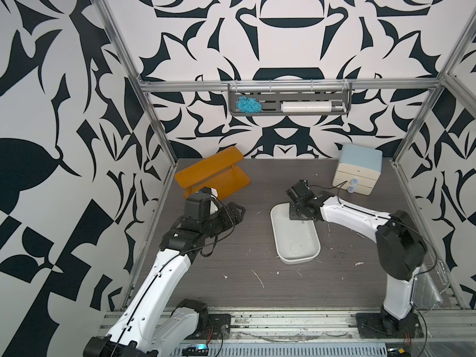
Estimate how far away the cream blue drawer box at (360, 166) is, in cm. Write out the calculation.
Actual span ≈ 19.5 cm
Opposite edges: (354, 186), (365, 145)
Apparent span = √((365 - 354)² + (186 - 145)²) = 42 px
Focal length ≈ 240 px
Depth = focal length · actual span / apparent span = 240 · 19.5 / 42 = 111.4 cm
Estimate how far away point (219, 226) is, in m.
0.663
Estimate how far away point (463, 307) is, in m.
0.833
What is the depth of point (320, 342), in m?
0.724
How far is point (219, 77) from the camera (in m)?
0.932
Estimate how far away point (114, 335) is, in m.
0.394
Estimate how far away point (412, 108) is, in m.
1.032
